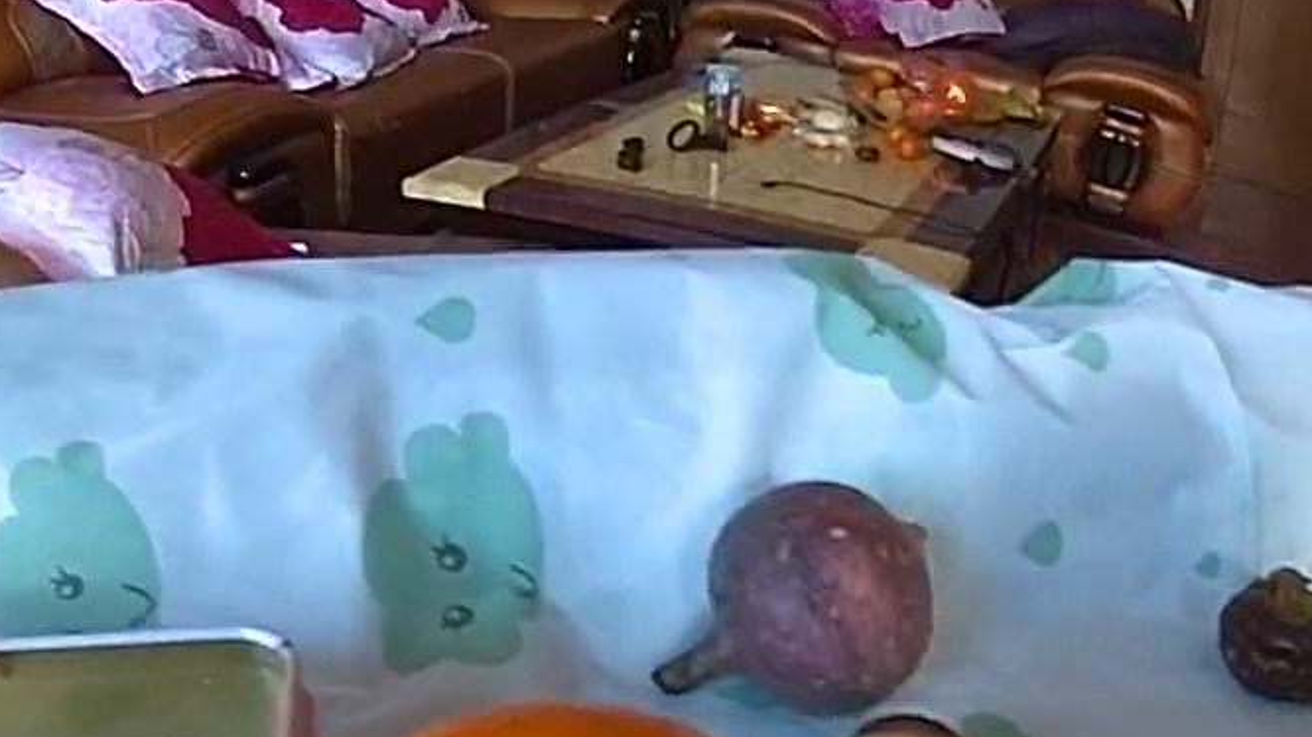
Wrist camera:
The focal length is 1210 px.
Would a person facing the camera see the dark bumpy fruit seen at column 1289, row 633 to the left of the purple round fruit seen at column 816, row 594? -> Yes
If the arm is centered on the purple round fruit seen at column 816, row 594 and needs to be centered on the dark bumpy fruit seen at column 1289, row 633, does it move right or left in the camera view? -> Right
